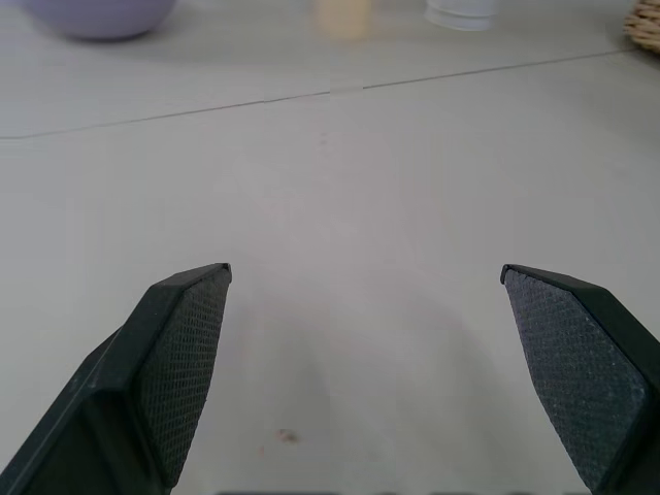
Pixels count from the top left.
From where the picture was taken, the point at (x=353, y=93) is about 28 cm away.
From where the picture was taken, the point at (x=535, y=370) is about 9 cm away.
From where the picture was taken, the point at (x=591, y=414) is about 7 cm away.
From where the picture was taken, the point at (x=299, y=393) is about 12 cm away.
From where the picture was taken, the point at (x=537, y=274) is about 9 cm away.
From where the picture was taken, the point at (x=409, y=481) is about 11 cm away.
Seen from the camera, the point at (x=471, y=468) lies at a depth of 11 cm.
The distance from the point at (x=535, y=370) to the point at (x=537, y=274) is 2 cm.
